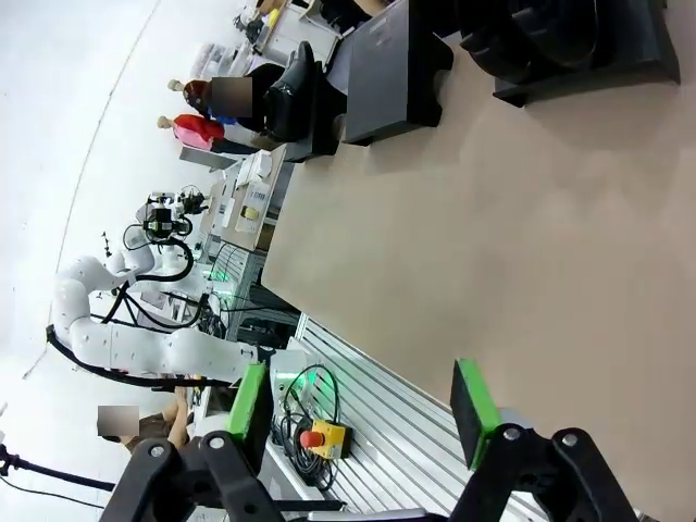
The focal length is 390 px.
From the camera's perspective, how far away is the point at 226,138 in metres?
4.622

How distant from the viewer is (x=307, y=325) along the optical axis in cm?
115.5

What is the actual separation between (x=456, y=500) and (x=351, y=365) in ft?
1.408

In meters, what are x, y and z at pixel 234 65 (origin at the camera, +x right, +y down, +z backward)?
(-1.511, -2.675, -4.573)

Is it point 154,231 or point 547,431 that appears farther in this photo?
point 154,231

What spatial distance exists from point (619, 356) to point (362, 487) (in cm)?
62.4

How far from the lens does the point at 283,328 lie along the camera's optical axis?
7.897 ft

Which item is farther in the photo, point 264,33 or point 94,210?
point 94,210

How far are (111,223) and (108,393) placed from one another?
82.84 inches

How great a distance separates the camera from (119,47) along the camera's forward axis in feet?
12.923

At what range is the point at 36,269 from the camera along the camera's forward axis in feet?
12.936

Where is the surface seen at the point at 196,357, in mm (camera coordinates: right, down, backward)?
(-375, 217, -903)

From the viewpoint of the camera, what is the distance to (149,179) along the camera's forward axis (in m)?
4.489

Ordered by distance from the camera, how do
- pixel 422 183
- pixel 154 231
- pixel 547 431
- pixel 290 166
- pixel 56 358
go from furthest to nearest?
pixel 56 358 → pixel 290 166 → pixel 154 231 → pixel 422 183 → pixel 547 431

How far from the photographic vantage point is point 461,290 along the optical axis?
47.2 cm

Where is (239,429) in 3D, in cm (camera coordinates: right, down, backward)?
(-3.8, 5.6, -12.6)

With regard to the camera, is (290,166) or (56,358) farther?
(56,358)

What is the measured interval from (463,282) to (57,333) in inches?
37.26

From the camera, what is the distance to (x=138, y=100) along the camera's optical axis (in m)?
4.227

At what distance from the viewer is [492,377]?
15.54 inches

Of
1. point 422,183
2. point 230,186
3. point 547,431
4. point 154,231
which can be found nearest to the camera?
point 547,431

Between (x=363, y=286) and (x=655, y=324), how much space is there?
0.479 meters

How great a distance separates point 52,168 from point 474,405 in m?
5.493
